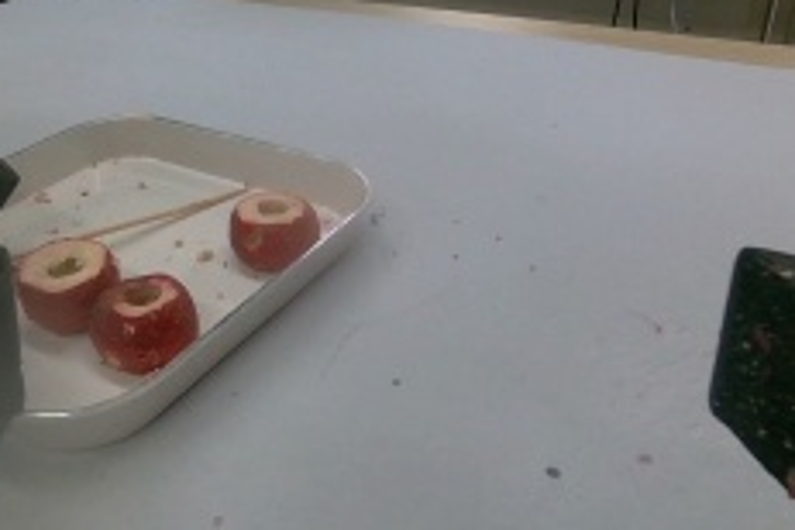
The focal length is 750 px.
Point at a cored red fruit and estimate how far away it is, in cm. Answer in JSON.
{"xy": [146, 321], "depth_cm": 20.1}
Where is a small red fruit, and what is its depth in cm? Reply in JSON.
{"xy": [273, 218], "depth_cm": 24.0}
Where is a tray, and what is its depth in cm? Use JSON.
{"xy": [122, 166], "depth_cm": 32.7}
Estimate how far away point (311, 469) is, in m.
0.178
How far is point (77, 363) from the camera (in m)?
0.215
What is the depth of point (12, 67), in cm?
47.6
